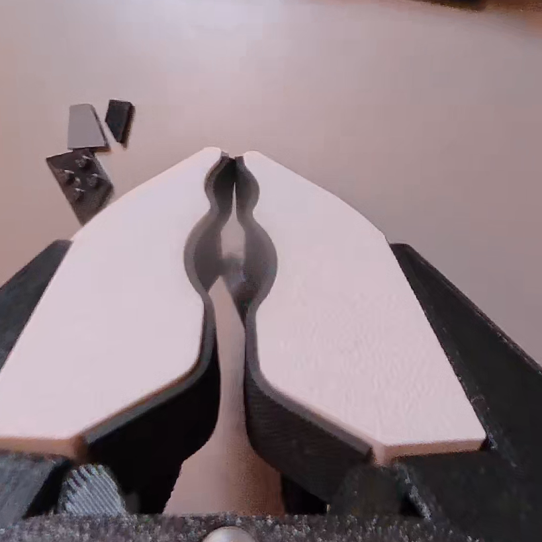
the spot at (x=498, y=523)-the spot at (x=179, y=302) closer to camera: The spot at (x=498, y=523).
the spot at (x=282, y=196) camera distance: 106 millimeters.
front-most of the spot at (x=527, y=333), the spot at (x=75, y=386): The spot at (x=75, y=386).
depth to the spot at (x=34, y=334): 76 millimeters.
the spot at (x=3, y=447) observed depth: 64 millimeters.
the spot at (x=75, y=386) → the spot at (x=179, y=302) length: 20 millimeters.
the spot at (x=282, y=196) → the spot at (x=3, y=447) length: 65 millimeters.
